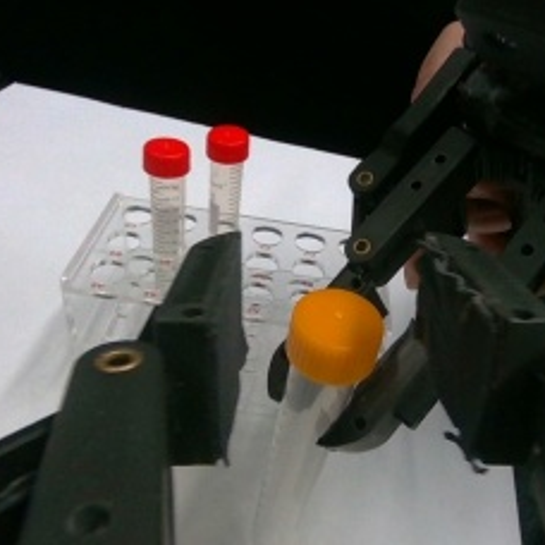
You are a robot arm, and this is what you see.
Operator: What would you say the width of the red cap near (166, 151) is, in centimetres?
Robot: For the red cap near (166, 151), the width is 1.9 cm.
